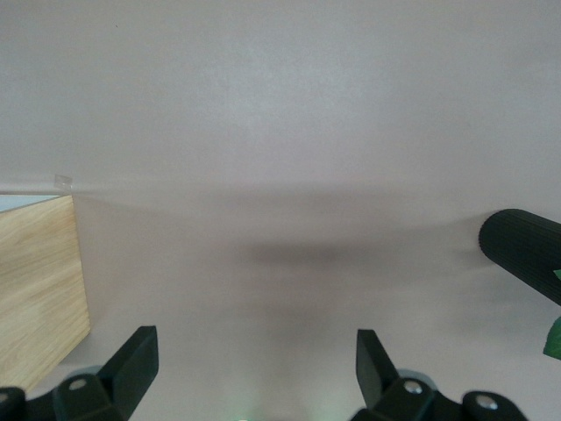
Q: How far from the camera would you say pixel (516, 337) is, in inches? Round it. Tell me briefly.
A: 23 inches, roughly.
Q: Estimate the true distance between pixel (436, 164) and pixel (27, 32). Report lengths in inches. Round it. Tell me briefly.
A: Just about 26 inches.
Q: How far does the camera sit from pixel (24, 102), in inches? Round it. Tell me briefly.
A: I'd say 21 inches.
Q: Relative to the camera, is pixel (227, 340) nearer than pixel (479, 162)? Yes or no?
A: No.
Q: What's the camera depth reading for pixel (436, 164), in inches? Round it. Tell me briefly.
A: Maybe 21 inches.
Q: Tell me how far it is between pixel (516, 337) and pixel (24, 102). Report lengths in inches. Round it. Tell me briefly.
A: Around 36 inches, point to point.
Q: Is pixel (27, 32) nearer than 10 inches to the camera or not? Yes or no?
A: No.
